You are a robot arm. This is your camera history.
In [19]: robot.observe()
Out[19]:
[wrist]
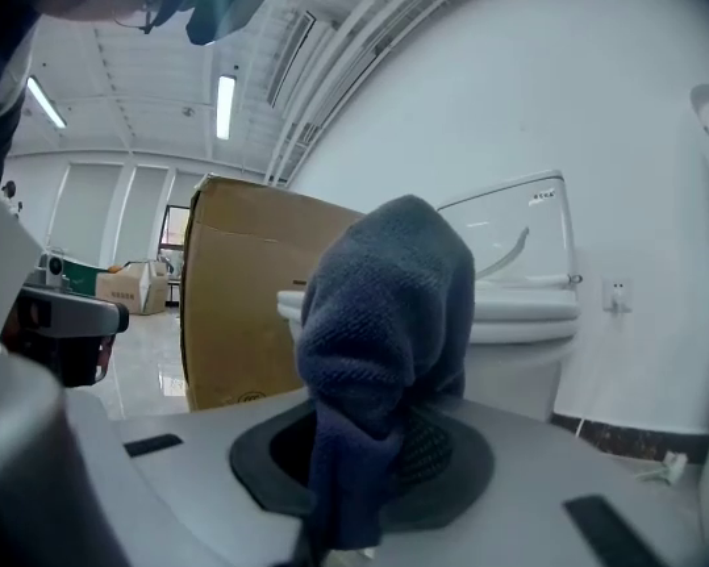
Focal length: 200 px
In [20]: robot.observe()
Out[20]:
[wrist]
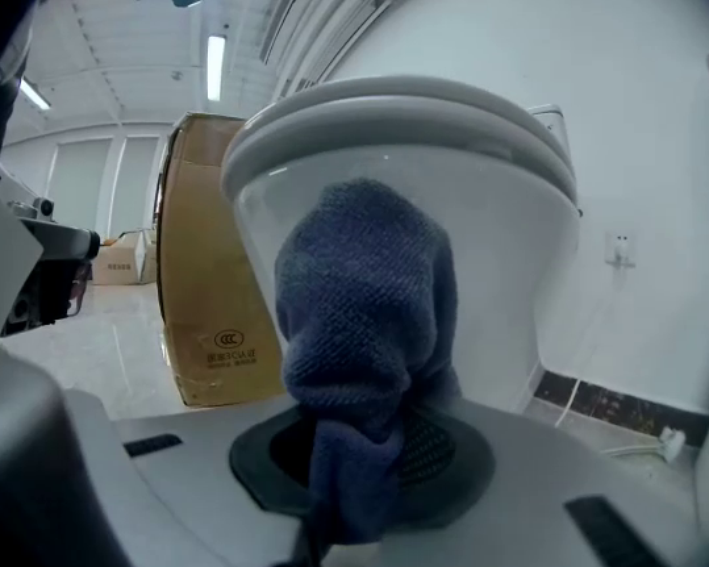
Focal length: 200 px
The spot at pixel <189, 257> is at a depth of 34 cm.
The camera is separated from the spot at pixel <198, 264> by 35 cm.
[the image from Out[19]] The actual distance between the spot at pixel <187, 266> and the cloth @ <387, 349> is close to 44 cm.
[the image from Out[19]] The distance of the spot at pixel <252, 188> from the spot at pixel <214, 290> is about 23 cm.
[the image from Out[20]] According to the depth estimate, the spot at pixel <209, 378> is 37 cm from the camera.
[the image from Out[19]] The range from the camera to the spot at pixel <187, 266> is 34 cm.
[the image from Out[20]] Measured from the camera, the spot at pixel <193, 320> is 35 cm away.
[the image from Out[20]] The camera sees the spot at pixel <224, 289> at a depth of 38 cm.
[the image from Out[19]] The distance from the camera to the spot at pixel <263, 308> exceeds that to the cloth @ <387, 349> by 34 cm.
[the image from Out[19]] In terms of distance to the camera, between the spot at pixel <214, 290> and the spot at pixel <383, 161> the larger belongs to the spot at pixel <383, 161>.
